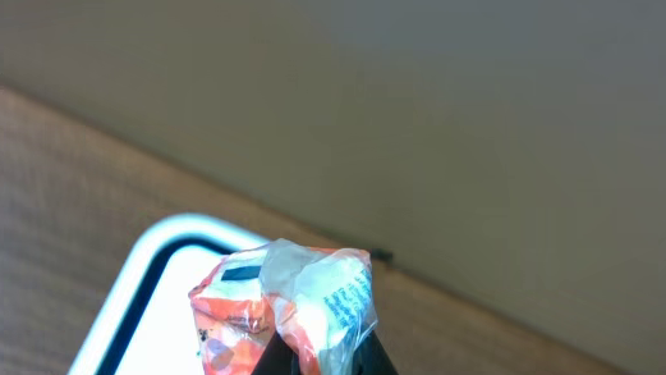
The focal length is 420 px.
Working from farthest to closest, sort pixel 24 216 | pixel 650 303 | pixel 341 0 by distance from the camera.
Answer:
pixel 650 303 → pixel 24 216 → pixel 341 0

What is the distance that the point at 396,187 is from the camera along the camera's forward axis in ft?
0.874

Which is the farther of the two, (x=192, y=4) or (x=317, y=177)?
(x=317, y=177)

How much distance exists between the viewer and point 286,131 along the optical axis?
249mm

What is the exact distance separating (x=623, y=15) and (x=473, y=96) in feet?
0.220

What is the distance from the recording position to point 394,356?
0.938 ft

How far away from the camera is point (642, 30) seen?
174 mm

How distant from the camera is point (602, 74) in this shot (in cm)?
19.1

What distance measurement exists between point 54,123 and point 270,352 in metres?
0.260

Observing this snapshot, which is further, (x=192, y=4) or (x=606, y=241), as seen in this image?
(x=606, y=241)

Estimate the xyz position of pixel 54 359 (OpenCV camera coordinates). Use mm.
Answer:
(-134, 82, 195)

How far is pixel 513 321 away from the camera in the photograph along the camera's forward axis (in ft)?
1.178

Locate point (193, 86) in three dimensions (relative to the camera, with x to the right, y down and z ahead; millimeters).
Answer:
(-80, -58, 237)

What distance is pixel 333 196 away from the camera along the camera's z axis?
28.4 centimetres

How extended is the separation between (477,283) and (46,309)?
0.938 feet

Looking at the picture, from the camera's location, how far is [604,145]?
0.217 meters

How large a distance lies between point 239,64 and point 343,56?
57 mm

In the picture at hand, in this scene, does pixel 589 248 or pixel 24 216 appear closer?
pixel 24 216

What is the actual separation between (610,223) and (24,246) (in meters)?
0.337

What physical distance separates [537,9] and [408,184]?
121 millimetres

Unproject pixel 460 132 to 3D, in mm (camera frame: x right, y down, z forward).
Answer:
(70, -30, 227)

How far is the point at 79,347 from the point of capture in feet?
0.662

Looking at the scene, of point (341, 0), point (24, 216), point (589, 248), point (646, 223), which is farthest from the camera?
point (589, 248)
